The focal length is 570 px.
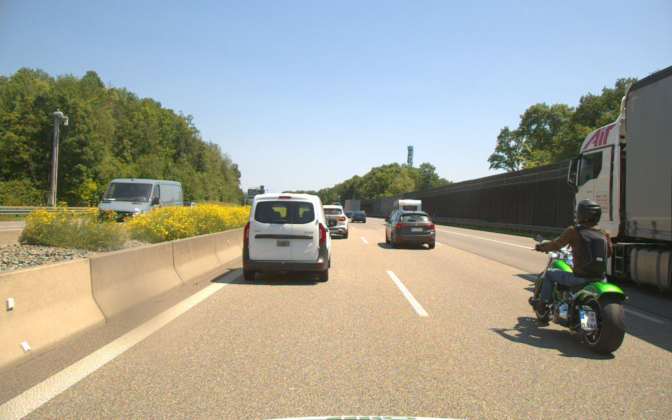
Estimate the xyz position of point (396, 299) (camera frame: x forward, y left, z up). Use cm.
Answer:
(990, -96, -155)

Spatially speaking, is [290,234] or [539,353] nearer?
[539,353]

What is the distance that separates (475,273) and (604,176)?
3701 mm

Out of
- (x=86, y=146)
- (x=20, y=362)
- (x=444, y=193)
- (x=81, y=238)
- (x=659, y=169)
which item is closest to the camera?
(x=20, y=362)

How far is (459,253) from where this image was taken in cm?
2062

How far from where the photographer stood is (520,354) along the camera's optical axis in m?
6.17

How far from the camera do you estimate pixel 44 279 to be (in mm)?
6056

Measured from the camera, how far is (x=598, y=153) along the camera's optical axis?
44.0ft

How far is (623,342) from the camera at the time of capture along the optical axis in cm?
557

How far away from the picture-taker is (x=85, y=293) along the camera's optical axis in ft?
23.1

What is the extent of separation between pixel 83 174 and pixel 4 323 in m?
57.2

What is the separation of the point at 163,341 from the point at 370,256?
12.6 metres

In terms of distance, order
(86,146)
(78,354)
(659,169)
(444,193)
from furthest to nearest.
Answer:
(444,193)
(86,146)
(659,169)
(78,354)

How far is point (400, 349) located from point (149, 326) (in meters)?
3.32

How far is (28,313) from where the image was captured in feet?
18.8

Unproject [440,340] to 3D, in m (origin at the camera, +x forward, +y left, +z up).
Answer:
(6.79, -1.19, -1.53)

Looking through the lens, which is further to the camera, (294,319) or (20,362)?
(294,319)

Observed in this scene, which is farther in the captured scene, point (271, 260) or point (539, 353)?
point (271, 260)

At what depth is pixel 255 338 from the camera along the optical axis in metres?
6.76

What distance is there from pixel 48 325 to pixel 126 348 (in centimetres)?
82

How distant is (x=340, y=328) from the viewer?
7458mm

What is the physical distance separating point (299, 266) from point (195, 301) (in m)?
2.08

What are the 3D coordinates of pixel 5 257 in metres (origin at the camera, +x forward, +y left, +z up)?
(7.63, 4.54, -0.65)
